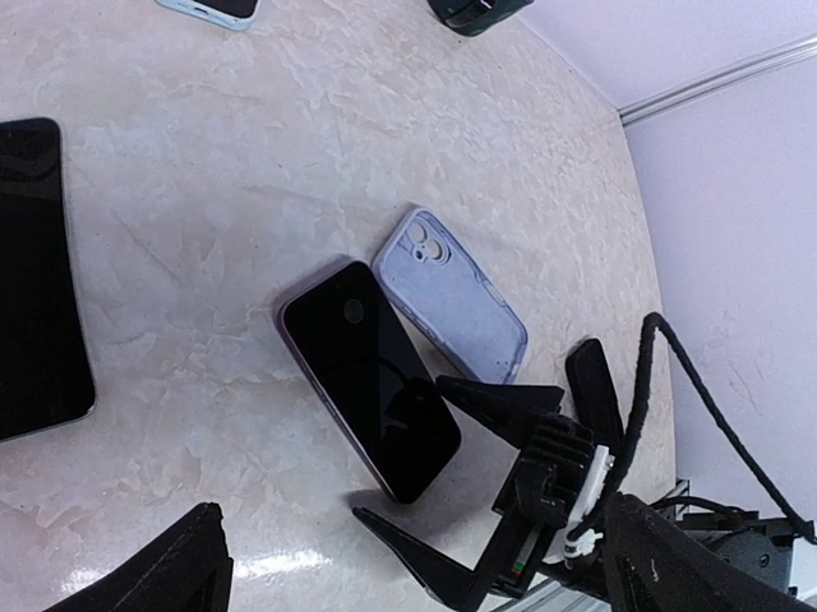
How far in the gripper's pointing direction does the phone case seen at (427, 273) lie beyond the fingertips? Answer in centimetres. 23.5
Is the gripper pointing at the phone case seen at (427, 273) tightly enough, meaning within 1.5 cm? Answer yes or no. no
